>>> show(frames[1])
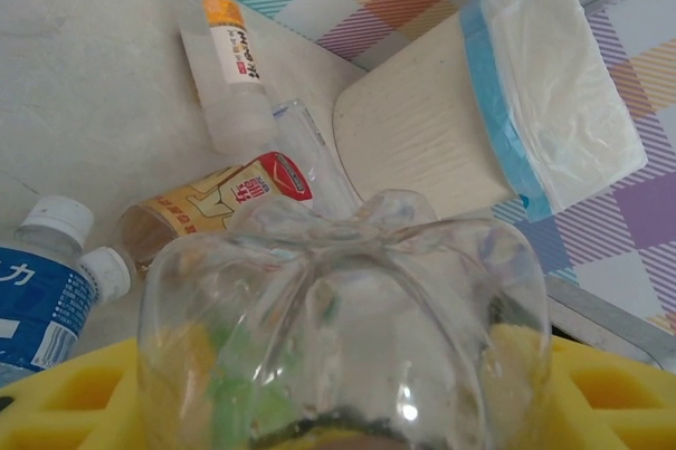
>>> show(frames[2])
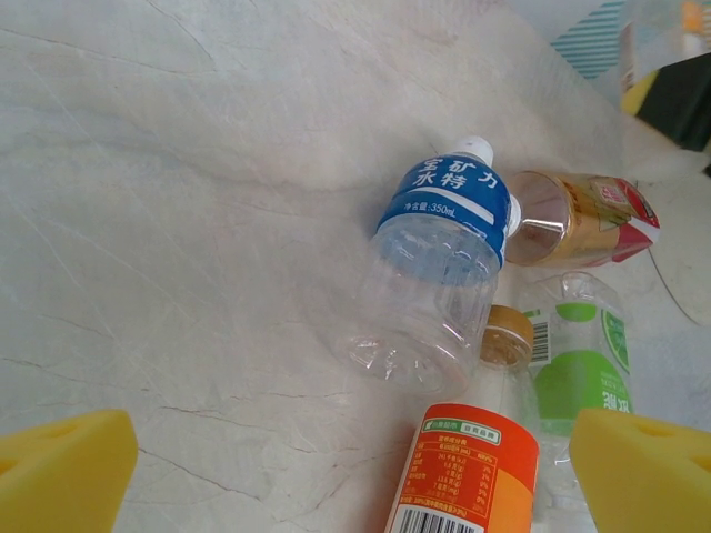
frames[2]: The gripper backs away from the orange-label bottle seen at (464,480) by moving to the left.
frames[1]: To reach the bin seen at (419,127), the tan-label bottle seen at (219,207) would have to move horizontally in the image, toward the right.
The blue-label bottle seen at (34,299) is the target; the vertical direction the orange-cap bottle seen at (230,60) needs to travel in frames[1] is down.
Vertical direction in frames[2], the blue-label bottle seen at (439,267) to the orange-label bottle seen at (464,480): down.
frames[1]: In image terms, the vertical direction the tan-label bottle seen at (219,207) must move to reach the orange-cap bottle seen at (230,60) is up.
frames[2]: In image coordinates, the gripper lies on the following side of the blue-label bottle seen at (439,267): left.
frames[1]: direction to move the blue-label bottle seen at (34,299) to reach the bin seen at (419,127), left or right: right
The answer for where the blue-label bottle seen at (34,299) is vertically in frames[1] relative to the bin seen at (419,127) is down.
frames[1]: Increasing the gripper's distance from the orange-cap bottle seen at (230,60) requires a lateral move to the right.
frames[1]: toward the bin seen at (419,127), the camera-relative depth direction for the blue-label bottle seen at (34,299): farther
